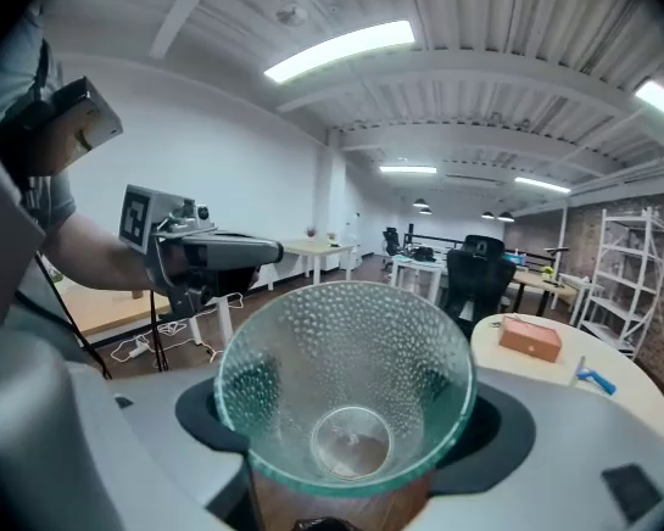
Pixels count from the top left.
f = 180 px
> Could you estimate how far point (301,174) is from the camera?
roughly 2918 mm
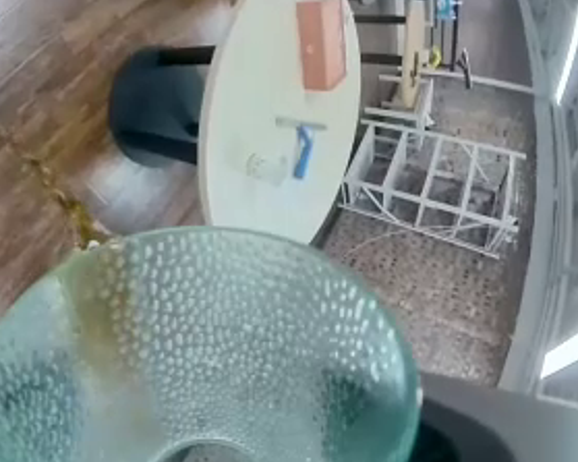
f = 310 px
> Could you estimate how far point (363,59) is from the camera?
roughly 2583 mm
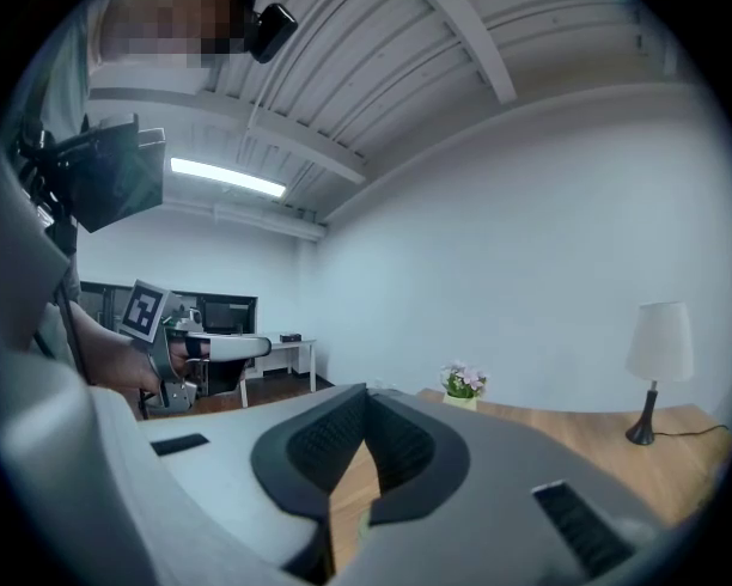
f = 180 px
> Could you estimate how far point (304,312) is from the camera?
roughly 2956 mm
